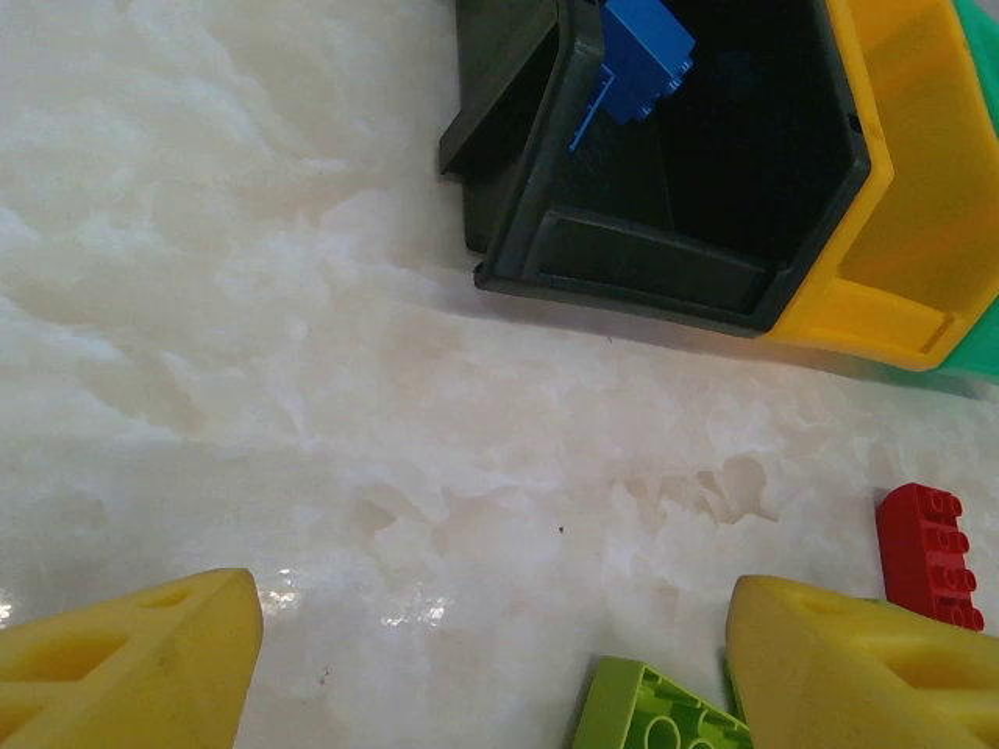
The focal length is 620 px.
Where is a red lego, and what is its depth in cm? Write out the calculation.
Position in the image: (934, 554)
Endpoints: (882, 569), (964, 553)
Size in pixels = √((964 - 882)² + (569 - 553)²) = 84 px
Physical size ≈ 3.5 cm
Distance = focal length × physical size / size in pixels = 620 × 3.5 / 84 = 25.8 cm
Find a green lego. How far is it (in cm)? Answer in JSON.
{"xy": [656, 709], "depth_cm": 17.6}
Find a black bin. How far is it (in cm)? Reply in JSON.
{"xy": [671, 266], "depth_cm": 19.7}
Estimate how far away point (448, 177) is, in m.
0.213
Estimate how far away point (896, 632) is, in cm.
7.2
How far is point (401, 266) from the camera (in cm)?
19.4
